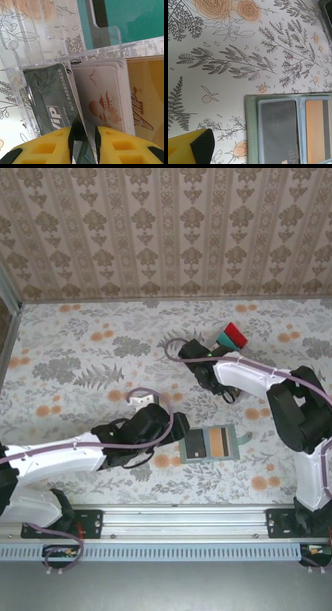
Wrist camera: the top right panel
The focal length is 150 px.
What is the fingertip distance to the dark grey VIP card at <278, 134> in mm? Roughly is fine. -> Approximately 90 millimeters.
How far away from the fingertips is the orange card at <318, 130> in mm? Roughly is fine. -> Approximately 144 millimeters.
